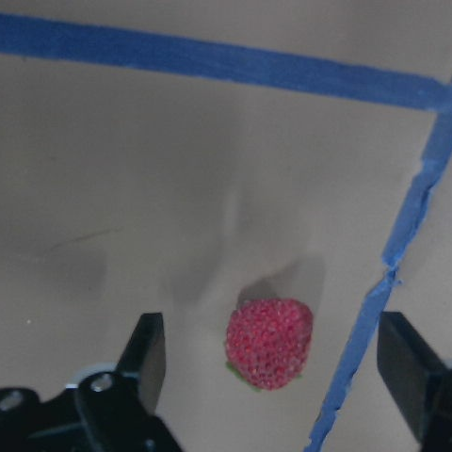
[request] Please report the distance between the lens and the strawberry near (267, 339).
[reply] It's roughly 14.5 cm from the lens.
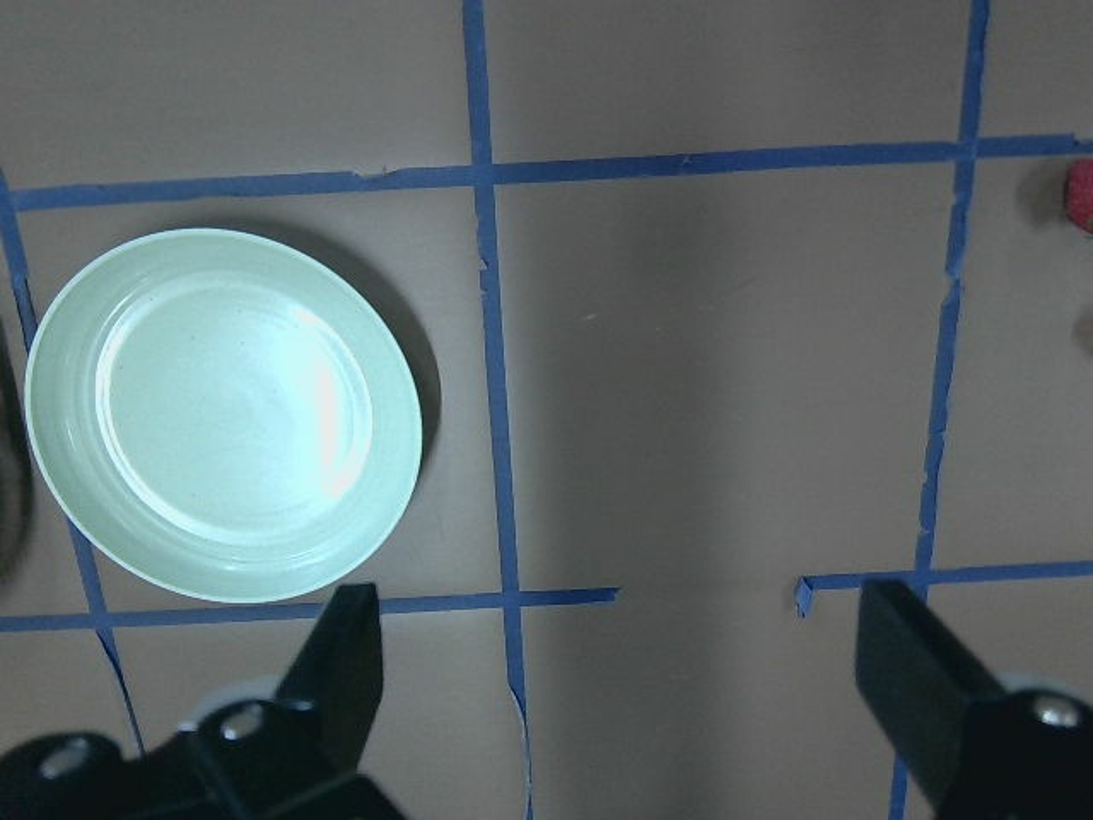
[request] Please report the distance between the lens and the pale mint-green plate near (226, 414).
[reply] It's roughly 42.1 cm from the lens.
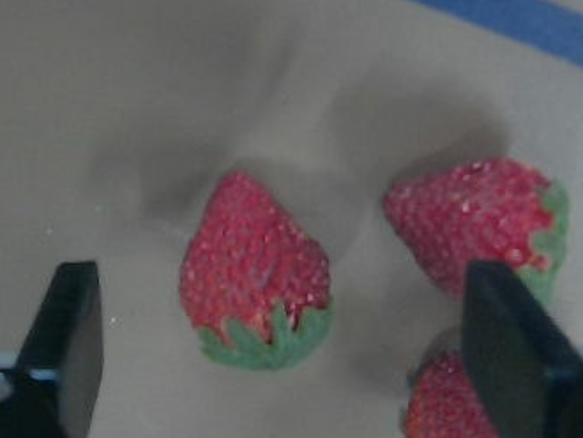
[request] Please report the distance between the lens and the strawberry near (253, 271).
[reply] It's roughly 15.9 cm from the lens.
